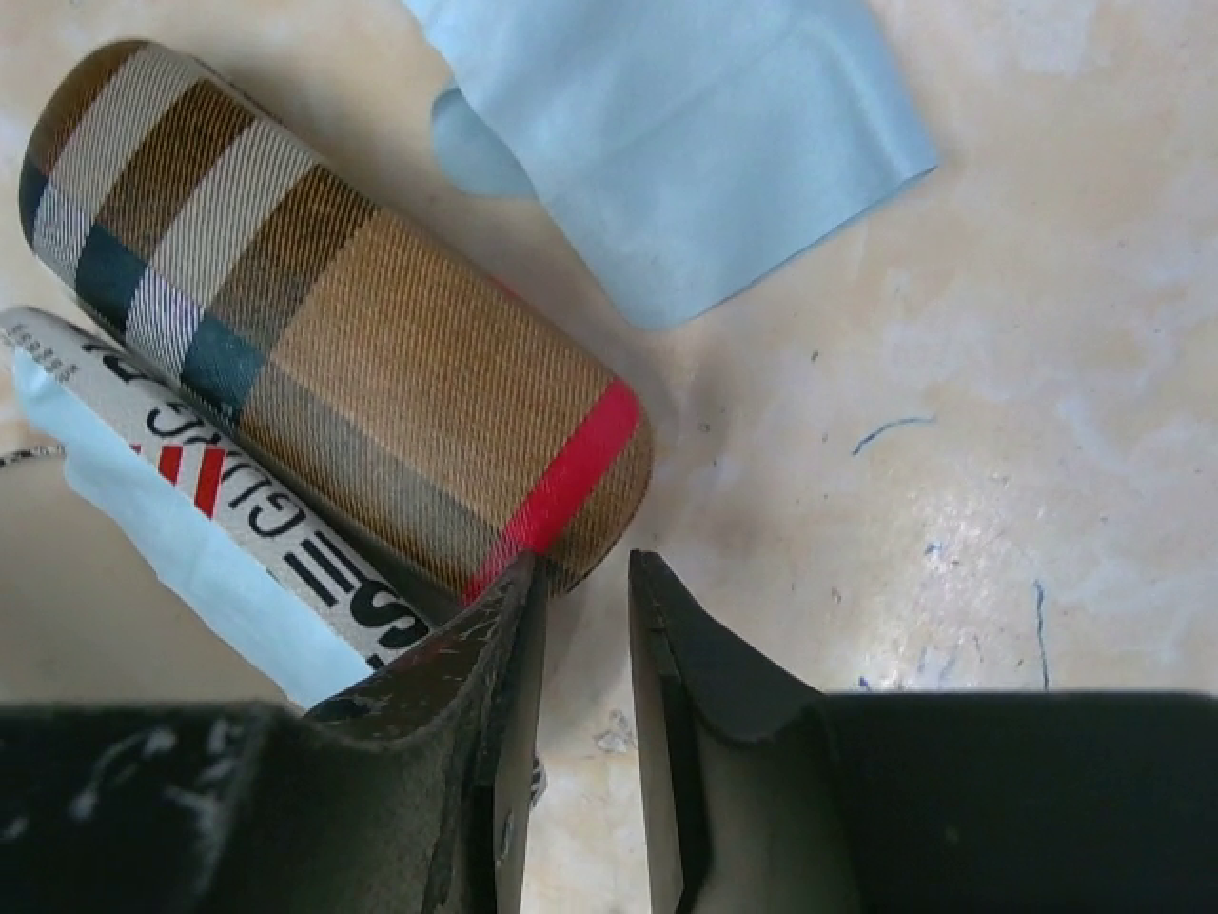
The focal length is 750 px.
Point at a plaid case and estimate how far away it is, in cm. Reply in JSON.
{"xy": [391, 381], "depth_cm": 14.6}
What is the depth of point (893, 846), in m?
0.032
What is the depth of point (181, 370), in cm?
15.6
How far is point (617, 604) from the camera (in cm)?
18.3
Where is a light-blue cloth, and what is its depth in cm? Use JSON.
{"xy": [695, 141], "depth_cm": 15.4}
